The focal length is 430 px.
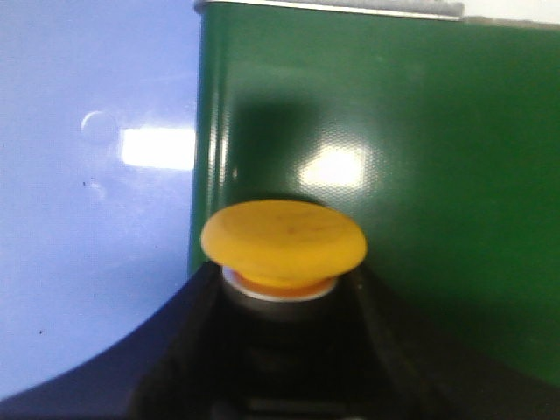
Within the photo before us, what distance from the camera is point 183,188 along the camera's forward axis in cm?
19.8

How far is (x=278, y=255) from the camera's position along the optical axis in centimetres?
10.1

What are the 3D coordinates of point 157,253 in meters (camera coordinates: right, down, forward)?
(-0.057, 0.029, 0.200)

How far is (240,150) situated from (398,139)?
49 mm

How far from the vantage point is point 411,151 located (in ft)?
0.44

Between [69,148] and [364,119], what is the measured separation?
0.14 metres

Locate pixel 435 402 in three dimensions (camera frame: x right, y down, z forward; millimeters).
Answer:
(22, 30, 61)

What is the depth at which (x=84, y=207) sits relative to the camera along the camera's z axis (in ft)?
0.65

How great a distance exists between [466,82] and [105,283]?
17.2 centimetres

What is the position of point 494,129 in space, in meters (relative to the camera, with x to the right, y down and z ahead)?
(0.067, -0.019, 0.135)

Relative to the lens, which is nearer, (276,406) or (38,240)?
(276,406)

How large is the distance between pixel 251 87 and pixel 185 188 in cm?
8.1

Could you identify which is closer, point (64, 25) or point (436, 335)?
point (436, 335)

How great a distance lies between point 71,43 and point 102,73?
19 millimetres

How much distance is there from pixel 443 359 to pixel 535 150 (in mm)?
92

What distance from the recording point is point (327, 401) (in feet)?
0.34

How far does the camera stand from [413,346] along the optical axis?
0.252 feet

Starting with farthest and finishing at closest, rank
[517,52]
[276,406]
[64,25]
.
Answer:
1. [64,25]
2. [517,52]
3. [276,406]

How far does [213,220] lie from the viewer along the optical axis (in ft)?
0.38

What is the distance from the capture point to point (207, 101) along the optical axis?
0.14m

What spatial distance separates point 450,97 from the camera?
133 millimetres

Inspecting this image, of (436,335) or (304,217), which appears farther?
(304,217)

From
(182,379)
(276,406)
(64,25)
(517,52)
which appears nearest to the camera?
(182,379)
